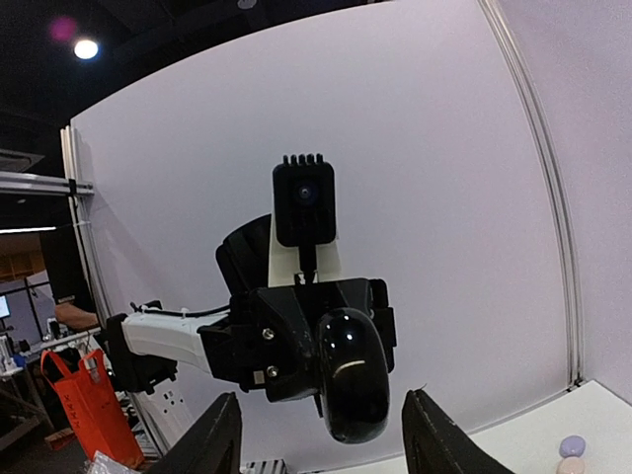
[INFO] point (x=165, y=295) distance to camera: 66.0 cm
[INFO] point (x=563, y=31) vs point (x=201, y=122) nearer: point (x=563, y=31)
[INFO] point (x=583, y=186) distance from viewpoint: 50.3 cm
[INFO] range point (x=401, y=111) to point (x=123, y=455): 105.4 cm
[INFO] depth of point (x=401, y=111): 60.6 cm
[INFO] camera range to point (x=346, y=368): 9.0 cm
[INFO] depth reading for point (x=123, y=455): 64.9 cm
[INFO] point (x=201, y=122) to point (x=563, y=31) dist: 71.5 cm
